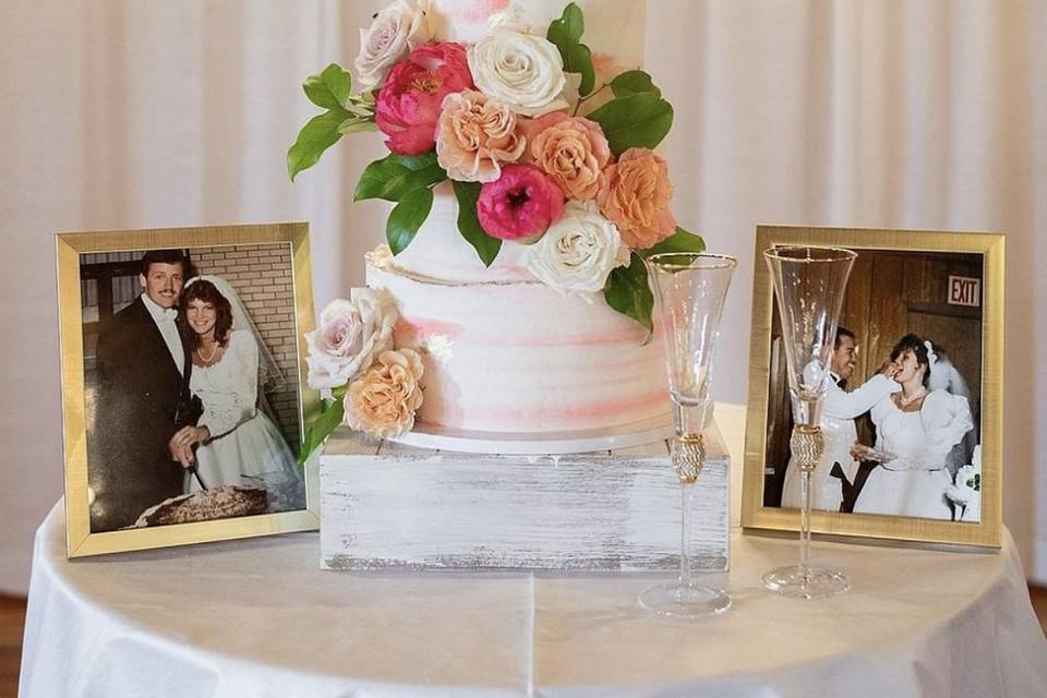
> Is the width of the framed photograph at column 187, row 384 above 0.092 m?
yes
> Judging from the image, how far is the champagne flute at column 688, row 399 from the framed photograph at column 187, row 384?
roughly 0.5 m
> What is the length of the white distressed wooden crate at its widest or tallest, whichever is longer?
0.3 m or so.
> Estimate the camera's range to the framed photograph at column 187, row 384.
The depth is 1.8 m.
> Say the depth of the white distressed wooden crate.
1.8 m, roughly.
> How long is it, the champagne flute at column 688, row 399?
Around 0.3 m long.
